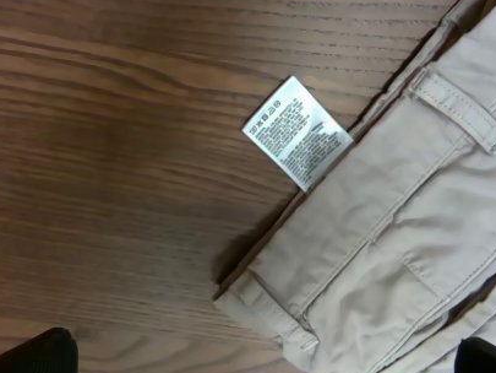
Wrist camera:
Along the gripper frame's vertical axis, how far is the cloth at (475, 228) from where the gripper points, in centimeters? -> Down 3.6 centimeters.
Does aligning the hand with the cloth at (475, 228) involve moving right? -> Yes.
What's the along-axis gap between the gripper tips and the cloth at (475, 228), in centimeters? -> 12.8 centimeters.
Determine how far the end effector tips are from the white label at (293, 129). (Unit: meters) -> 0.131 meters.
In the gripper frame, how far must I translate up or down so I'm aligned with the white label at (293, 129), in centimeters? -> Up 2.0 centimeters.
